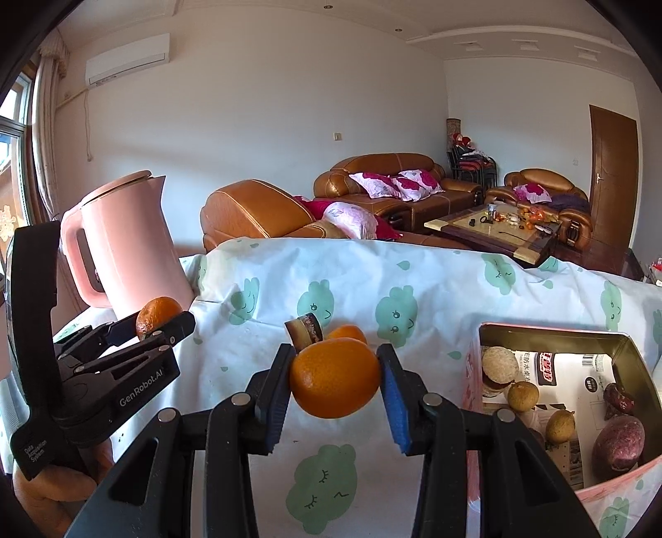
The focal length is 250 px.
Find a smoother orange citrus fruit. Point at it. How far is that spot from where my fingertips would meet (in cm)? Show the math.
Where the fingertips would meet: pixel (335, 355), depth ≈ 12.9 cm
Smoother orange citrus fruit: pixel (334, 378), depth ≈ 9.4 cm
Ahead = object depth - fingertip depth = 9.4 - 12.9 = -3.5 cm
Right of the fingertips ≈ -0.1 cm
Down from the fingertips ≈ 0.0 cm
Distance = √(ahead² + right² + down²) = √((-3.5)² + (-0.1)² + 0.0²) = 3.5 cm
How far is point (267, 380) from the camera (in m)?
0.089
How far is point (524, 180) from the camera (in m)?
2.658
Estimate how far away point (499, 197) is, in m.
2.670
